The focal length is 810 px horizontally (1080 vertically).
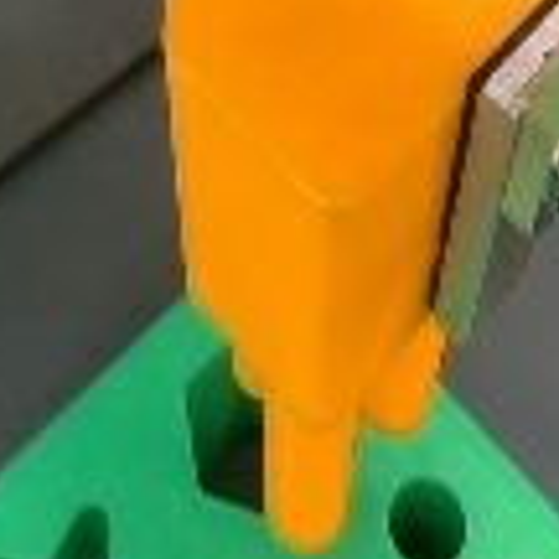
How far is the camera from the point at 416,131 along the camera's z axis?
0.11 meters

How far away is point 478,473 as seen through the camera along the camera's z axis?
0.23 meters

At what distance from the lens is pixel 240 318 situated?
0.13 m

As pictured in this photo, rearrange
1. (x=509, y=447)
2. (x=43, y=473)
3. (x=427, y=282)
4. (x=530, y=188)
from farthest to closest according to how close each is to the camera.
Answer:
(x=509, y=447) → (x=43, y=473) → (x=427, y=282) → (x=530, y=188)

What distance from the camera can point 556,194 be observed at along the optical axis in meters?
0.11

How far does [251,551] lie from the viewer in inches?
8.78

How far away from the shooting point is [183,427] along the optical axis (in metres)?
0.24

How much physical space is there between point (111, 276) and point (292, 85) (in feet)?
0.76

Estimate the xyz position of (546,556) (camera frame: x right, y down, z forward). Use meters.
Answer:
(0.074, 0.058, 0.222)

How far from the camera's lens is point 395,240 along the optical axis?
0.12 metres

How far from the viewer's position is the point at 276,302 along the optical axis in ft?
0.40

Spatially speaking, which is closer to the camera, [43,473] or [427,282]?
[427,282]

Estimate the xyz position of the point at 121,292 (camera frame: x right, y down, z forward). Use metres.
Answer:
(-0.063, 0.004, 0.326)

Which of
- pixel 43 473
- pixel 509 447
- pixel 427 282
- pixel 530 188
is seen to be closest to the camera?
pixel 530 188

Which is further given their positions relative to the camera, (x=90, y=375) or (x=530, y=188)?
(x=90, y=375)

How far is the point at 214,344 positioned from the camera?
0.833 feet

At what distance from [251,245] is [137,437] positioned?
0.434 feet

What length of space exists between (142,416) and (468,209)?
146 mm

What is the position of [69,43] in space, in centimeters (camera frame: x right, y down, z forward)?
(-9.5, -8.0, 36.7)

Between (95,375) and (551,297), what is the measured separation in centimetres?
18.1

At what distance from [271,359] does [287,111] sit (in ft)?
0.11

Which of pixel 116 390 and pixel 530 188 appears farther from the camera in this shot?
pixel 116 390
